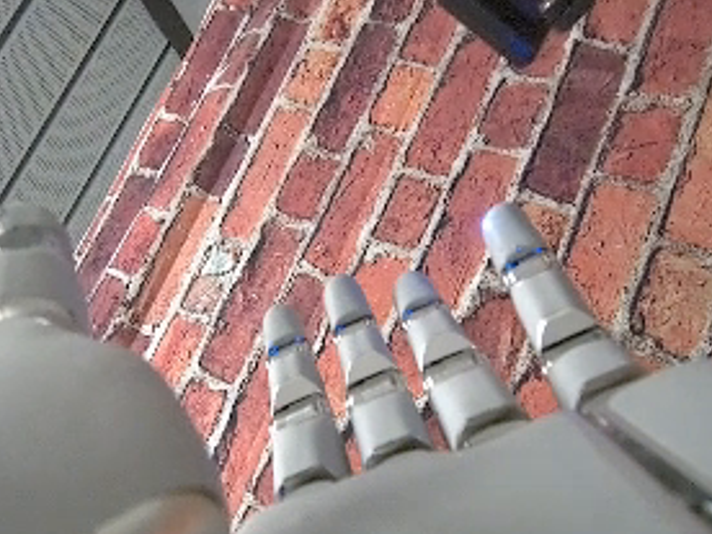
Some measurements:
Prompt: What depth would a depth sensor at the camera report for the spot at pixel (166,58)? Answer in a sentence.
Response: Measured from the camera, the spot at pixel (166,58) is 65.8 inches away.

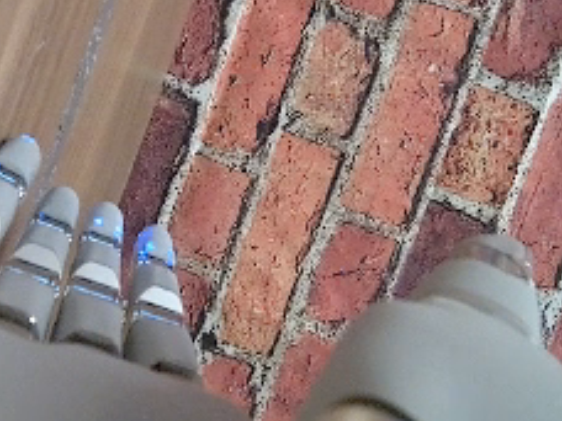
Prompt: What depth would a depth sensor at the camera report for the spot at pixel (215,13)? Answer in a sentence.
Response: Measured from the camera, the spot at pixel (215,13) is 19.5 inches away.

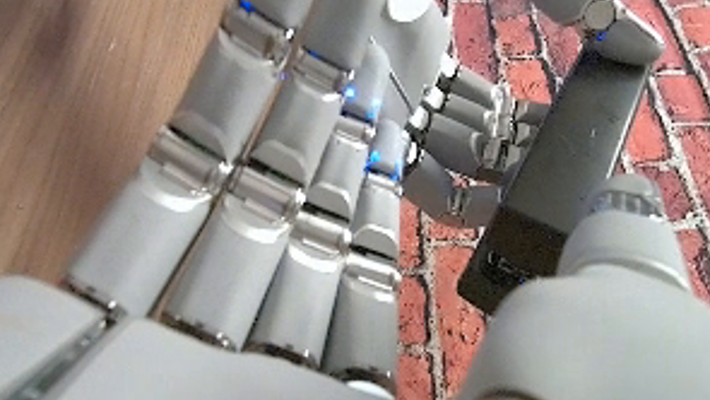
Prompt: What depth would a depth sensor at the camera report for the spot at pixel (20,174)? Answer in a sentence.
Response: Measured from the camera, the spot at pixel (20,174) is 8.6 inches away.

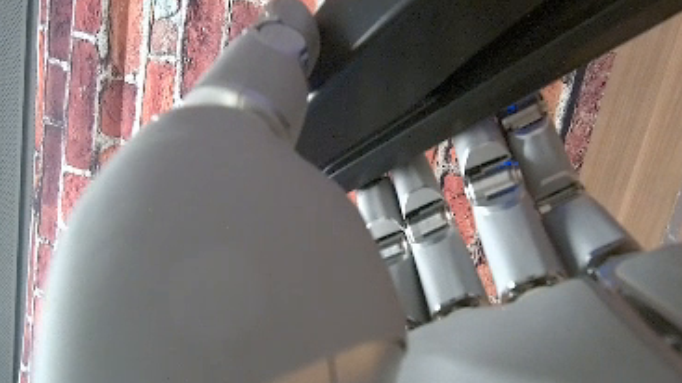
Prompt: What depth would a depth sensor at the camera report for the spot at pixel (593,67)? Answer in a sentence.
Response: Measured from the camera, the spot at pixel (593,67) is 18.6 inches away.

